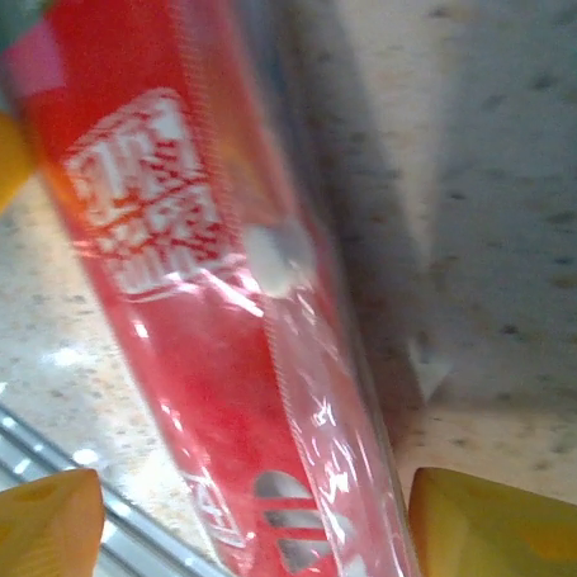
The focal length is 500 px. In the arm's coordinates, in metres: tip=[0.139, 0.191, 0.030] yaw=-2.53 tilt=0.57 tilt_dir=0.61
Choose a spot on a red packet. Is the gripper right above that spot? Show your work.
Red packet: at (221, 379)
Where the gripper would land: (276, 468)
Gap right in the picture ≈ -0.014 m
Gap up in the picture ≈ 0.015 m
Picture right, in the arm's axes = (cos(yaw), sin(yaw)) = (cos(-2.53), sin(-2.53)) = (-0.819, -0.574)
Picture up, in the arm's axes = (-sin(yaw), cos(yaw)) = (0.574, -0.819)
Move = gap right × picture right + gap up × picture up = -0.014 × (-0.819, -0.574) + 0.015 × (0.574, -0.819) = (0.020, -0.004) m
New position = tip + move = (0.139, 0.191) + (0.020, -0.004) = (0.159, 0.187) m
Distance to move = √(0.020² + (-0.004)²) = 0.02040 m
Lined up (within 0.02 m)? 0.02040 ≥ 0.02, so no
